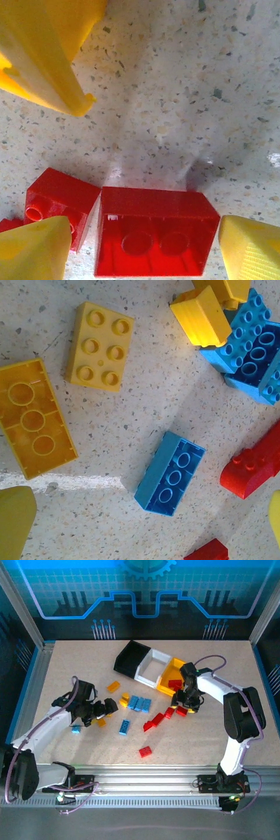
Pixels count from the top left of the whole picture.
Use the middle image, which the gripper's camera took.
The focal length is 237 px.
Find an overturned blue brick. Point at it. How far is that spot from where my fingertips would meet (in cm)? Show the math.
Where the fingertips would meet: pixel (150, 500), depth ≈ 9.3 cm
Overturned blue brick: pixel (170, 473), depth ≈ 18.8 cm
Ahead = object depth − fingertip depth = 18.8 − 9.3 = 9.5 cm
Right of the fingertips ≈ 1.6 cm
Down from the fingertips ≈ 1.3 cm
Straight-line distance = √(ahead² + right² + down²) = √(9.5² + 1.6² + 1.3²) = 9.7 cm
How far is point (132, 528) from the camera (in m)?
0.210
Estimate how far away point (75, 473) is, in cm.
17.3
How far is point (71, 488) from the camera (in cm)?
17.4
